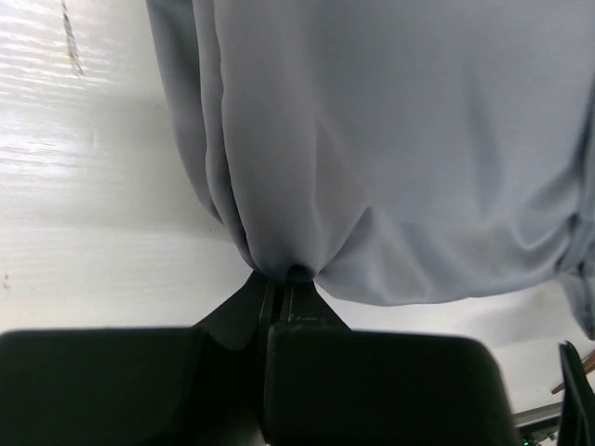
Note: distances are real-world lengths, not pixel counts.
Euclidean distance pixel (241, 211) to pixel (335, 141)	2 in
distance camera to pixel (65, 174)	4 in
dist pixel (134, 213) to pixel (310, 133)	3 in
depth reading for pixel (241, 211)	5 in
depth to pixel (134, 213)	5 in
range to pixel (335, 141)	6 in
pixel (508, 123) distance from viewpoint	7 in
